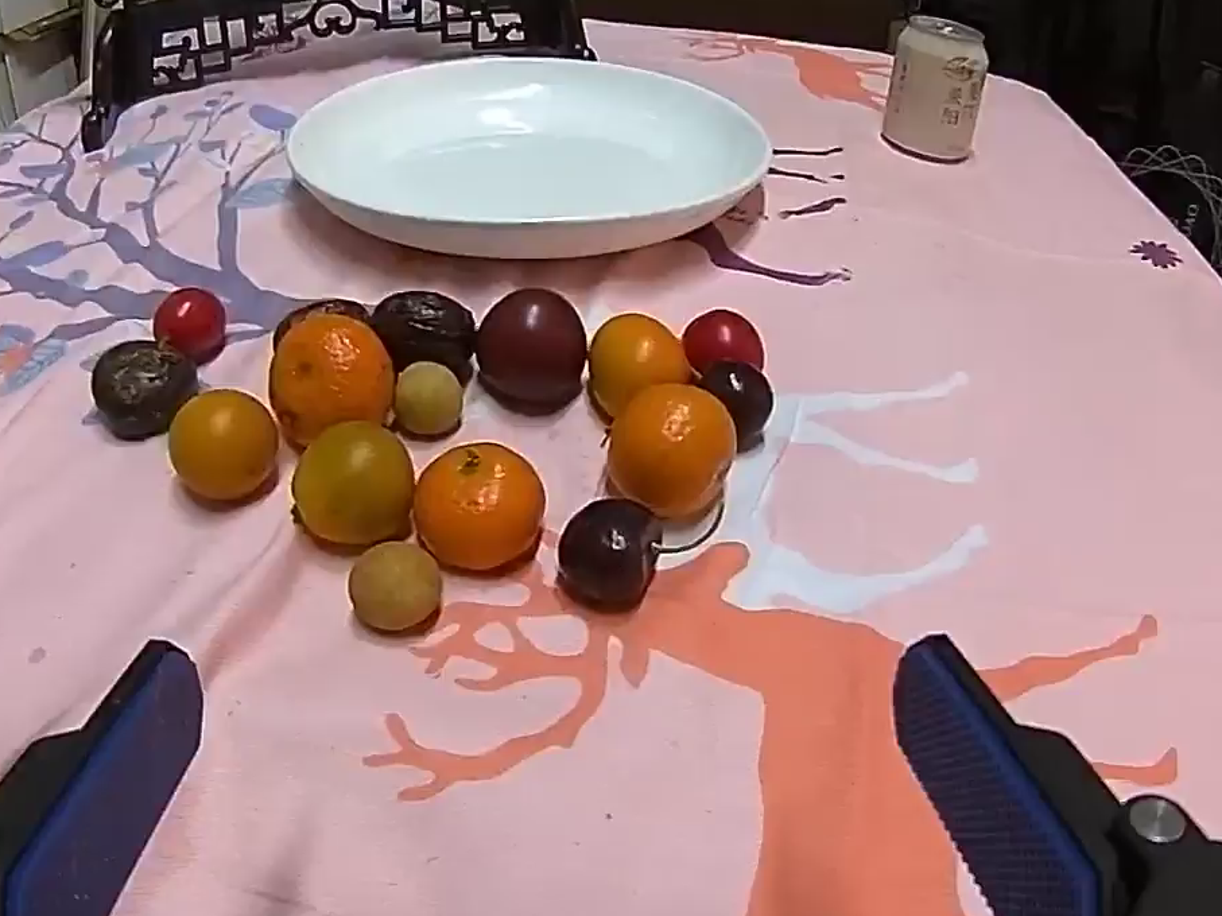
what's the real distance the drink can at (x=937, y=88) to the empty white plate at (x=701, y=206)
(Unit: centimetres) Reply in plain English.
From the drink can at (x=937, y=88) to the empty white plate at (x=701, y=206) it is 25.1 cm.
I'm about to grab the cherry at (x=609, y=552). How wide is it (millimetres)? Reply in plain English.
The estimated width of the cherry at (x=609, y=552) is 27 mm.
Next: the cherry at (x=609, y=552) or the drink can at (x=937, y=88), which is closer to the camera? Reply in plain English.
For the cherry at (x=609, y=552) versus the drink can at (x=937, y=88), closer to the camera is the cherry.
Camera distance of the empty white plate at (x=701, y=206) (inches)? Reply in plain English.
The distance between the lens and the empty white plate at (x=701, y=206) is 13.8 in.
